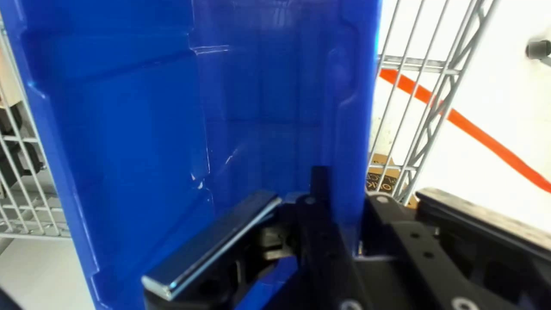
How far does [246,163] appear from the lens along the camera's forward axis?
0.915 feet

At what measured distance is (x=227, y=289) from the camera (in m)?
0.087

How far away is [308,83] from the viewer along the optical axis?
9.60 inches

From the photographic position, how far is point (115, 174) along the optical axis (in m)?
0.182

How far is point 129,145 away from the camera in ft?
0.628

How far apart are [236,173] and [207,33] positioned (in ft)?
0.387

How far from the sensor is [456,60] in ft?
1.041

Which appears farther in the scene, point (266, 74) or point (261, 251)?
point (266, 74)

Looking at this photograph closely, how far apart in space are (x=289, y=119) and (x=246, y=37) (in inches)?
2.80

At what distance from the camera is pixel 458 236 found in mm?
110

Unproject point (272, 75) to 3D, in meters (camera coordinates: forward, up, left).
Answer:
(0.248, 0.064, 0.004)

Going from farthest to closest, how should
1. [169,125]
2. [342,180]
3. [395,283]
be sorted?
[169,125] → [342,180] → [395,283]

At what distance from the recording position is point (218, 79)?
0.256m

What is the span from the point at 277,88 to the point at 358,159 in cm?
14.1

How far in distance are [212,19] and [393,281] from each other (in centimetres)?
22.1

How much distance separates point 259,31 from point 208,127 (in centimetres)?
9.0

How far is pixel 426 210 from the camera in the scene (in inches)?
4.70

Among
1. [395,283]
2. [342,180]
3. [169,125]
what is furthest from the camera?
[169,125]

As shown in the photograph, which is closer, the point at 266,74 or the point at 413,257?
the point at 413,257

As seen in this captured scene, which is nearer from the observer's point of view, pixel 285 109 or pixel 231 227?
pixel 231 227

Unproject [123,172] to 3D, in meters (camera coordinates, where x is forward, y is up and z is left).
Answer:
(0.187, -0.010, 0.091)

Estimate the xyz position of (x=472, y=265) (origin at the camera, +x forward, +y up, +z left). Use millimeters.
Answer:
(106, -36, -66)

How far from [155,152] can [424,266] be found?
0.181 m
